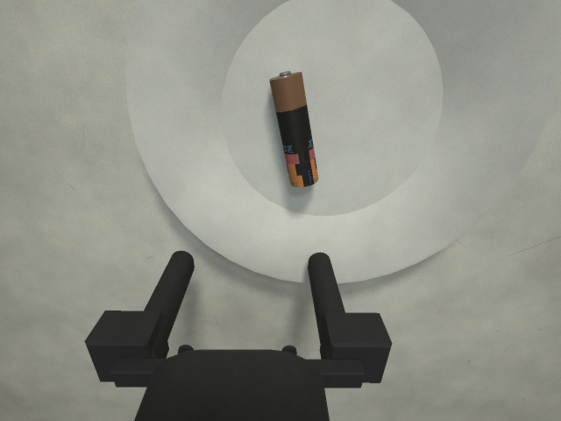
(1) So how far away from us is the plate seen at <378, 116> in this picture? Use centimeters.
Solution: roughly 14.2 cm
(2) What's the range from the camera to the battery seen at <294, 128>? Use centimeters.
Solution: roughly 13.1 cm
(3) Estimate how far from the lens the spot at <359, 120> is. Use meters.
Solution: roughly 0.143 m
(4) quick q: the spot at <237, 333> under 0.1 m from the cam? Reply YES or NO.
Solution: NO
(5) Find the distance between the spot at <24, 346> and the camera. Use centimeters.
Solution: roughly 23.5 cm
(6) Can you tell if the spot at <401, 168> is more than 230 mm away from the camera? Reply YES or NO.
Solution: NO
